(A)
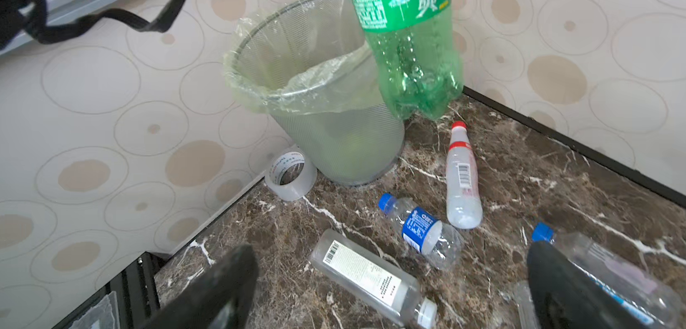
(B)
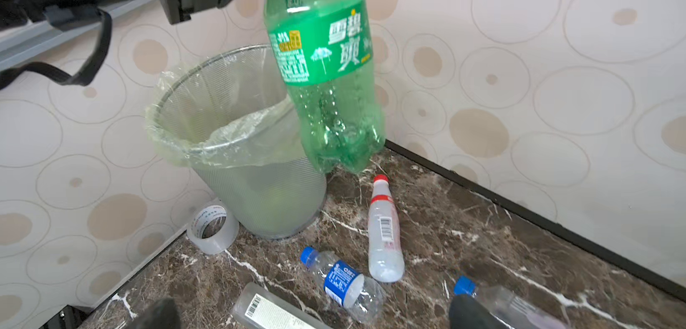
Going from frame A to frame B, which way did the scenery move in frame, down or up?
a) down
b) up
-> a) down
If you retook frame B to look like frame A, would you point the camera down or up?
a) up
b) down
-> b) down
